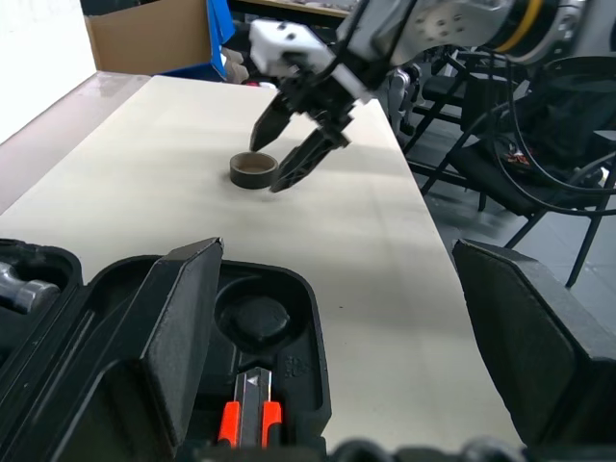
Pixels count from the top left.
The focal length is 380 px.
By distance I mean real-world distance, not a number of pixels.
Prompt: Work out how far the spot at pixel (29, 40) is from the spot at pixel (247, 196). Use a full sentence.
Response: Measured point to point, the spot at pixel (29, 40) and the spot at pixel (247, 196) are 32.1 cm apart.

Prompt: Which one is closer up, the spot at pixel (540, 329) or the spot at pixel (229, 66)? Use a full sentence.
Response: Of the spot at pixel (229, 66) and the spot at pixel (540, 329), the one nearer the lens is the spot at pixel (540, 329).

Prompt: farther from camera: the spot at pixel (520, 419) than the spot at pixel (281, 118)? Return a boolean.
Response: False

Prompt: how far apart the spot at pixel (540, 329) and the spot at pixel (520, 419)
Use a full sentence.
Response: The spot at pixel (540, 329) and the spot at pixel (520, 419) sit about 1.9 cm from each other.

